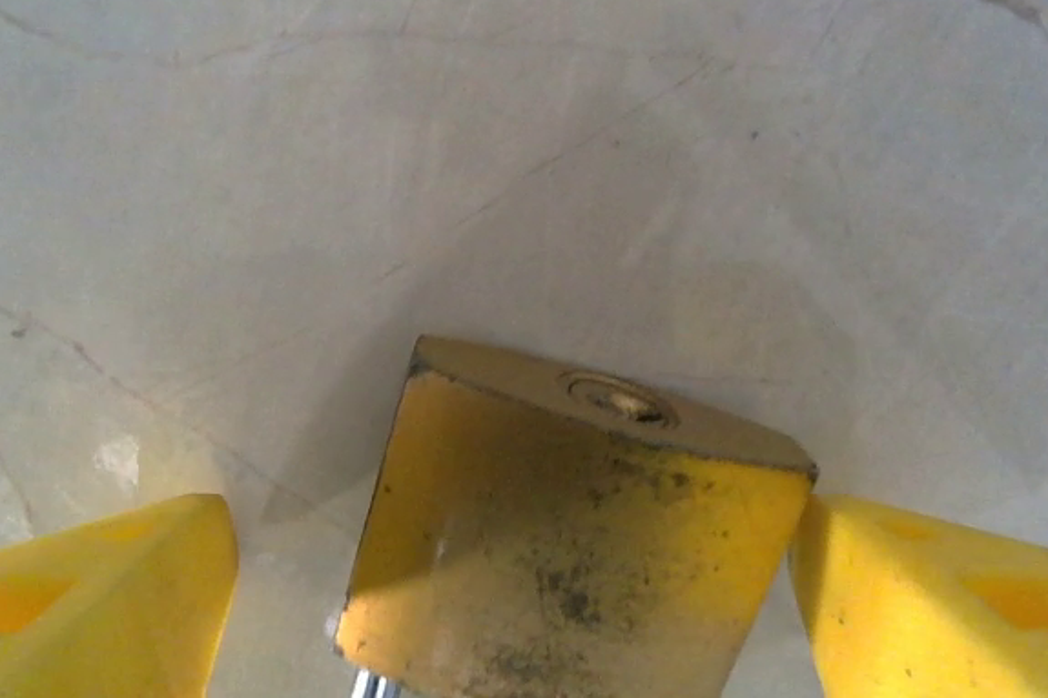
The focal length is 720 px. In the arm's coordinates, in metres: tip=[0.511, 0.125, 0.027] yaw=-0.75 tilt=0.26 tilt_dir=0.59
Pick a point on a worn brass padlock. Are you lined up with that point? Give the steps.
Worn brass padlock: at (580, 529)
Where the gripper would land: (513, 533)
Gap right in the picture ~ 0.007 m
Gap up in the picture ~ 0.008 m
Picture right, in the arm's axes = (cos(yaw), sin(yaw)) = (cos(-0.75), sin(-0.75)) = (0.732, -0.682)
Picture up, in the arm's axes = (-sin(yaw), cos(yaw)) = (0.682, 0.732)
Move = gap right * picture right + gap up * picture up = 0.007 * (0.732, -0.682) + 0.008 * (0.682, 0.732) = (0.011, 0.001) m
Target = tip + move = (0.511, 0.125) + (0.011, 0.001) = (0.522, 0.126) m
Distance to move = sqrt(0.011**2 + 0.001**2) = 0.011 m
Lined up (within 0.02 m)? 0.011 < 0.02, so yes
